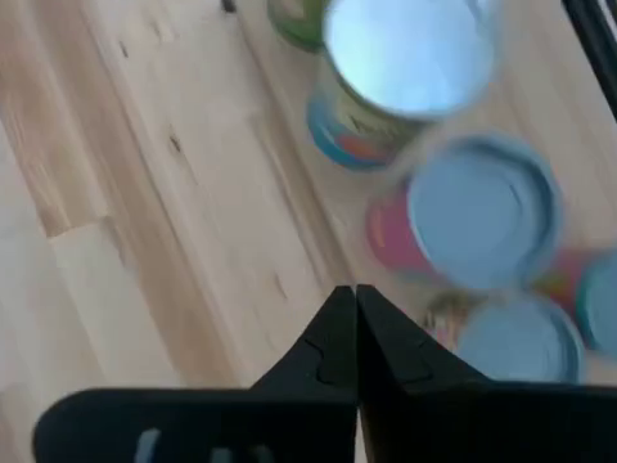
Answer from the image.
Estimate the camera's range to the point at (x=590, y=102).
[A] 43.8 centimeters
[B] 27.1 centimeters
B
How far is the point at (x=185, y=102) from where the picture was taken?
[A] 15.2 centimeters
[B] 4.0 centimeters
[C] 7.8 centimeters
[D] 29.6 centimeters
D
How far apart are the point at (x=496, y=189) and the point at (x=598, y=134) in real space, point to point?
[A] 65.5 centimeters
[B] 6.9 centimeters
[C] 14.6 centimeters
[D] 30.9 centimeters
C
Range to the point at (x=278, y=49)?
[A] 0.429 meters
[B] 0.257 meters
B
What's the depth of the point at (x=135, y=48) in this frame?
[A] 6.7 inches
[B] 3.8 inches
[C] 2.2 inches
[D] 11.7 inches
D
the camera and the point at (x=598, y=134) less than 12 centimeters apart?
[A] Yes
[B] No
B
